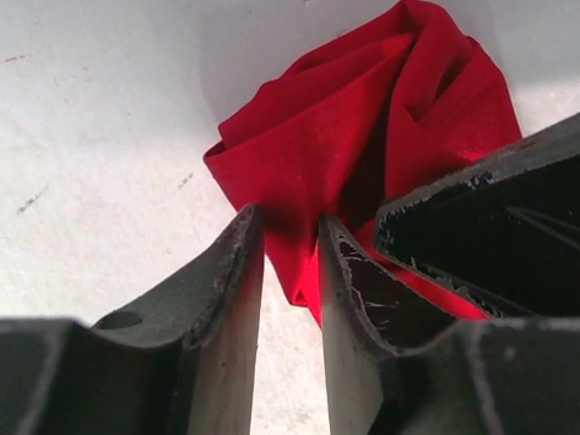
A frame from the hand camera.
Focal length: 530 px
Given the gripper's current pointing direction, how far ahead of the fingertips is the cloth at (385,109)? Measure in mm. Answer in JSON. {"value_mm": 14}
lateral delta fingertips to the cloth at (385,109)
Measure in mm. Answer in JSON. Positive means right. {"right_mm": 25}
